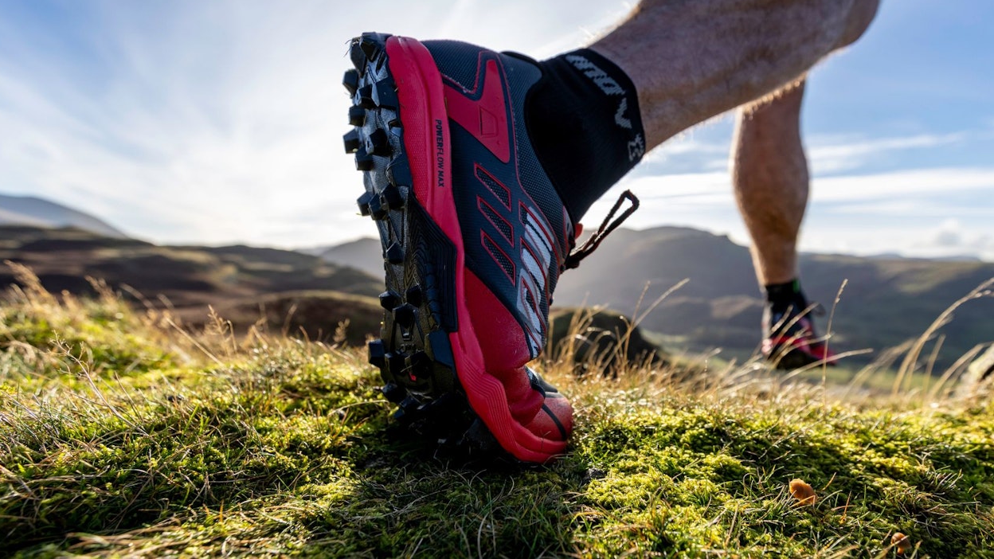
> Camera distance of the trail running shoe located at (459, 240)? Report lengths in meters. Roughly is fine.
0.40
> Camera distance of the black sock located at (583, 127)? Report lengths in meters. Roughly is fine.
0.45
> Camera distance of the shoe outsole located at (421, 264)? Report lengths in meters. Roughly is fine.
0.39
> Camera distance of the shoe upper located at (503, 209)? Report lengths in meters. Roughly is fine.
0.42
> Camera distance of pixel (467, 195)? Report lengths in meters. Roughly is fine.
0.41
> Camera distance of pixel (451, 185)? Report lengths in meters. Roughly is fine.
0.40
